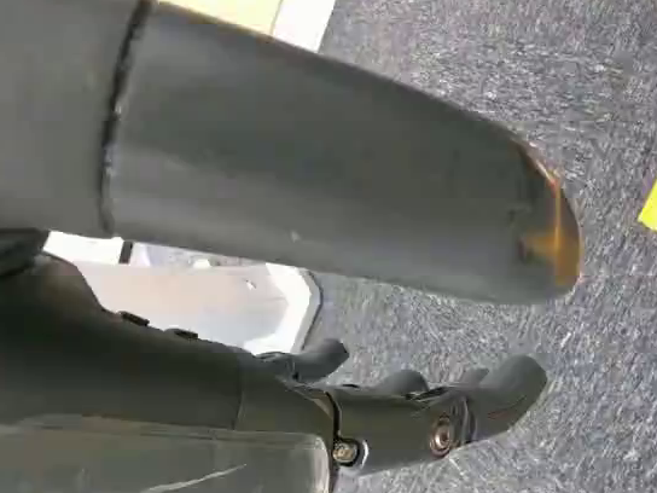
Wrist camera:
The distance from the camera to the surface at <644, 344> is 57.0 cm.
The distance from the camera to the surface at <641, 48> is 64.2 cm.
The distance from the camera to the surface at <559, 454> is 63.7 cm.
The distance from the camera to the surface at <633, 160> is 62.4 cm.
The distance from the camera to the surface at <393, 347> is 95.3 cm.
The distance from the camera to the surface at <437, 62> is 101.7 cm.
